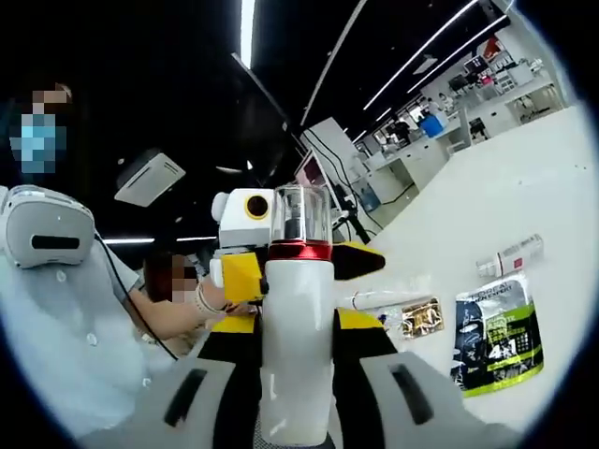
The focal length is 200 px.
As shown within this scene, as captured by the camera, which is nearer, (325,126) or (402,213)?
(402,213)

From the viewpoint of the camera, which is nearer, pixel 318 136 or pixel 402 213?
pixel 402 213

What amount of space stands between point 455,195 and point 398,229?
222 millimetres

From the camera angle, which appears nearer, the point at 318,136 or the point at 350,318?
the point at 350,318

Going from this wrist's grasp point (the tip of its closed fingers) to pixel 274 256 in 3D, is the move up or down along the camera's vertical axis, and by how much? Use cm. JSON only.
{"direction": "up", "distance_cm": 3.9}

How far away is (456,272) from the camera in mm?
239

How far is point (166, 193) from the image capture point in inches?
113.52

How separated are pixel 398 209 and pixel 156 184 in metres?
3.795

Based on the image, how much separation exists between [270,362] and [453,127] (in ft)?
8.736

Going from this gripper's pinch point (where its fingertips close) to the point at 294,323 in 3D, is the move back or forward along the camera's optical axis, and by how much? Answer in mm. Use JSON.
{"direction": "back", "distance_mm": 43}

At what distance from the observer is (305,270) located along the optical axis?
0.307 feet

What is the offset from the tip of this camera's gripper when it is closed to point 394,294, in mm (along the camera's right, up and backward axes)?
(155, -64, -165)

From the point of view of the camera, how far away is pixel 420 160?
7.377ft

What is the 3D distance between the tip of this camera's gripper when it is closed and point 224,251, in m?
0.102

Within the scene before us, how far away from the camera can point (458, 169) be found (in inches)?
22.50

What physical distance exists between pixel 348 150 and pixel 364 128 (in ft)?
4.315

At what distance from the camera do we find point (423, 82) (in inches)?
131.32

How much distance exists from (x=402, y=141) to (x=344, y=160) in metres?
1.507

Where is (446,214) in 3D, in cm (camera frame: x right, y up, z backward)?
(39.2, 2.6, -40.8)

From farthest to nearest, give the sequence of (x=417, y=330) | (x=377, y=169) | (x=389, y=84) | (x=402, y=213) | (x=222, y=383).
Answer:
(x=389, y=84) > (x=377, y=169) > (x=402, y=213) > (x=417, y=330) > (x=222, y=383)

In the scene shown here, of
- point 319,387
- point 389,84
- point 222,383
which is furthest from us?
point 389,84

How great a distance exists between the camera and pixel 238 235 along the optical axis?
7.31 inches

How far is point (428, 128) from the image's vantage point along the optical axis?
2002 millimetres

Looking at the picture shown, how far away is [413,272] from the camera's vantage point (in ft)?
1.096

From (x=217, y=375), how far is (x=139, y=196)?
3315 mm

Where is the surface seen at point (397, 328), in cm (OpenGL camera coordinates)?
(15.0, -15.7, -23.8)

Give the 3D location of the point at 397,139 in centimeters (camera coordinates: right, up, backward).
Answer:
(236.6, 199.9, -392.5)
